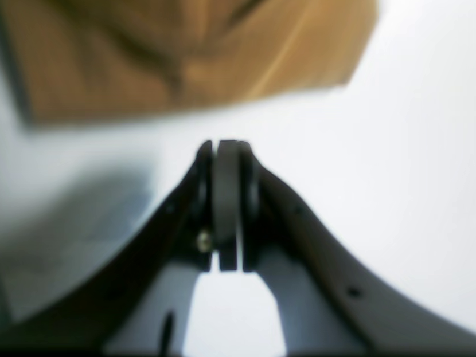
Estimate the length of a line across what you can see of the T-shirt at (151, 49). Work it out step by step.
Real size ≈ 16.0 cm
Opposite edges: (9, 49), (363, 49)
Size in the image = 363 - 9 = 354 px
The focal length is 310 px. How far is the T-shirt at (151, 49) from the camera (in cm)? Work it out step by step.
Distance from the camera = focal length · real size / size in the image = 310 · 16.0 / 354 = 14.0 cm
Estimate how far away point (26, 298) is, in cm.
20.0
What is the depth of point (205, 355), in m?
0.227
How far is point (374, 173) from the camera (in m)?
0.175
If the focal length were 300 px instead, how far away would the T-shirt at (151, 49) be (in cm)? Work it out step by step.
Distance from the camera = focal length · real size / size in the image = 300 · 16.0 / 354 = 13.6 cm
